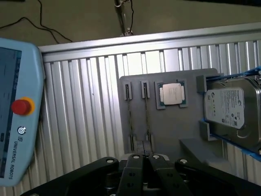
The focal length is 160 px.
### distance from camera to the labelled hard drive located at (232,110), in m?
0.240 m from the camera.

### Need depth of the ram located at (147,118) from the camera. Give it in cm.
It's about 33.8 cm away.

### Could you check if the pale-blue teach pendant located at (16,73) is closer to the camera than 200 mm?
No

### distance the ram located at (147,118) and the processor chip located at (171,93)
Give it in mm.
Around 72 mm.

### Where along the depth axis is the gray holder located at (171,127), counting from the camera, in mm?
341 mm.

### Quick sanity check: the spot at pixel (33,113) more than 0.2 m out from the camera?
Yes

